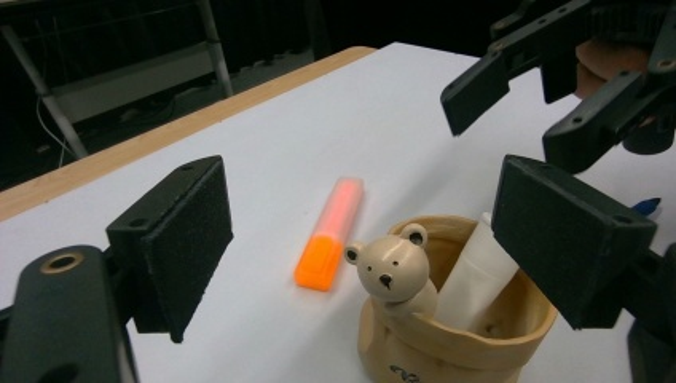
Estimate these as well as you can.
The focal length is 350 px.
The breadth of the orange highlighter marker is about 23 mm.
